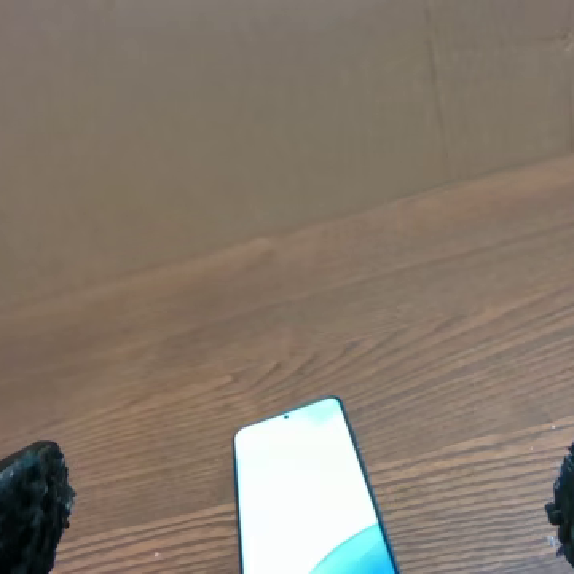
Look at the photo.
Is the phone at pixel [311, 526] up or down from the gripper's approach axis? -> down
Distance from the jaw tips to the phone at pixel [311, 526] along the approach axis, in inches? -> 4.5
